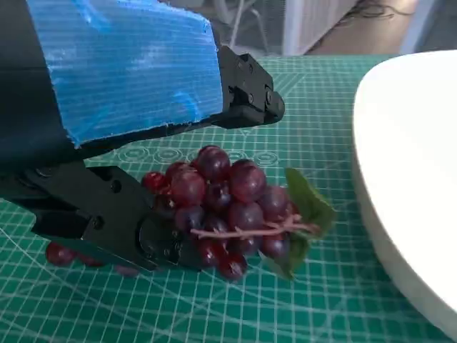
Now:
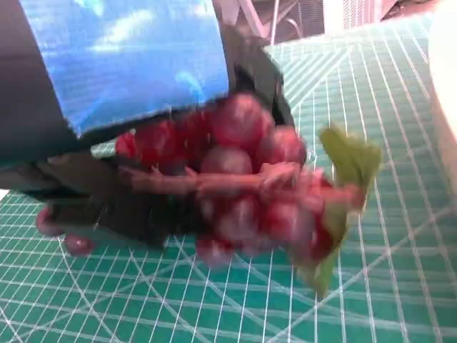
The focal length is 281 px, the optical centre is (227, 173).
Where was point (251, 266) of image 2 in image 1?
hidden
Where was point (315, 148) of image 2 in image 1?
[276, 151]
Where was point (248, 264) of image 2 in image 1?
hidden
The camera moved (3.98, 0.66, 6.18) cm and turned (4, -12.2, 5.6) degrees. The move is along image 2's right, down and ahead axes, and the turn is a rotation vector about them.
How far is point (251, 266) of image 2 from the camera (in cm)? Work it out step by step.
Same point in image 1: hidden, so can't triangulate
Depth: about 13.0 cm
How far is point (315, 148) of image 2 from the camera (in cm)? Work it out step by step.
Same point in image 1: (276, 151)
Lens distortion: small
Without the rotation = (276, 151) rotated by (-4, 12.2, -5.6) degrees = (339, 162)
Disparity in x = 339 - 315 = 24 px
Pixels from centre = 339 - 227 = 112 px
Depth = (focal length * move right - pixels from centre * move ahead) / disparity = (281 * 3.98 - 112 * 6.18) / 24 = (1118.38 - 692.16) / 24 = 426.22 / 24 = 17.8 cm
